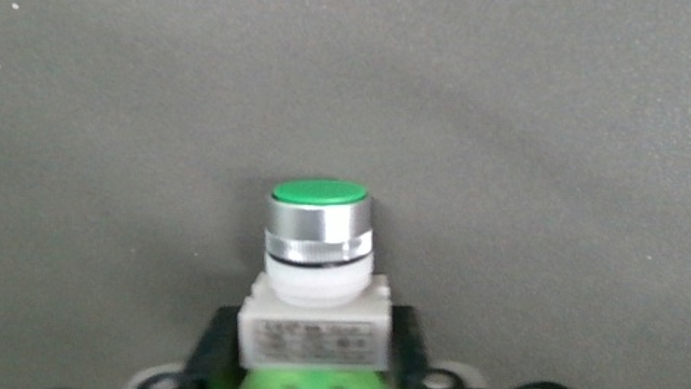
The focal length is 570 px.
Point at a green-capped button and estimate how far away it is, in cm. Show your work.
Position in the image: (314, 192)
Opposite edges: (273, 193), (366, 193)
Size in pixels = 366 - 273 = 93 px
True size ~ 2.4 cm
Distance from the camera = focal length * true size / size in pixels = 570 * 2.4 / 93 = 14.7 cm
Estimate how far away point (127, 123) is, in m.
0.161
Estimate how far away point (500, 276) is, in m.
0.165
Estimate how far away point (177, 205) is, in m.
0.164
